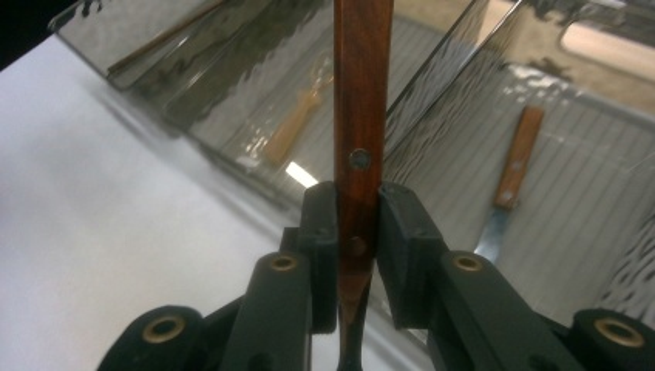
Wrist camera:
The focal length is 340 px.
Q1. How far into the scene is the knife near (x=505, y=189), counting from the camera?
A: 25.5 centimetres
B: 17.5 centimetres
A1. A: 25.5 centimetres

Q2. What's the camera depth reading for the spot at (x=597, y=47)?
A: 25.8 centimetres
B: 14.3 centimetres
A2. A: 25.8 centimetres

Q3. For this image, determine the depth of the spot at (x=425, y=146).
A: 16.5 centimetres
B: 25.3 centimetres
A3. B: 25.3 centimetres

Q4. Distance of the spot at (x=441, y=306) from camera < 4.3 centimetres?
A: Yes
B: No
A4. B: No

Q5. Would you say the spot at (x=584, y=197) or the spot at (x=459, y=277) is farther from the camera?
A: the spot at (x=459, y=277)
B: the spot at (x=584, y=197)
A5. B: the spot at (x=584, y=197)

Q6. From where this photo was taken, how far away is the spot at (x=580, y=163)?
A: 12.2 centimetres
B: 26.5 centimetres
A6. B: 26.5 centimetres

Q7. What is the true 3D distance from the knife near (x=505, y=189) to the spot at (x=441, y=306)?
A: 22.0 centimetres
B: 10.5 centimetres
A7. A: 22.0 centimetres

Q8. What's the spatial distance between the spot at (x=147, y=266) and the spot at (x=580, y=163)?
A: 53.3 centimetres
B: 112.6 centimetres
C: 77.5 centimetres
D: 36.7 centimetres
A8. D: 36.7 centimetres

